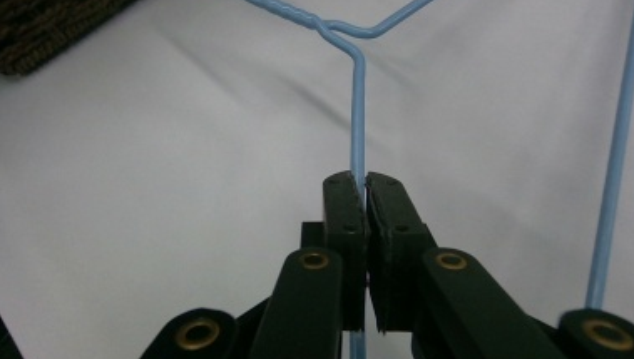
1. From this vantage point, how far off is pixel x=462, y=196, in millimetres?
145 millimetres.
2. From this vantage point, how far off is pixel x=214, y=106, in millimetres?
178 millimetres.
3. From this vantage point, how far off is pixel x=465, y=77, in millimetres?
164 millimetres.
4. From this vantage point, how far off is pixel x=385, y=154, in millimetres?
156 millimetres.
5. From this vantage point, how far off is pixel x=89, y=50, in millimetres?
202 millimetres.
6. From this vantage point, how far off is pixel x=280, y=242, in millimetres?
149 millimetres.
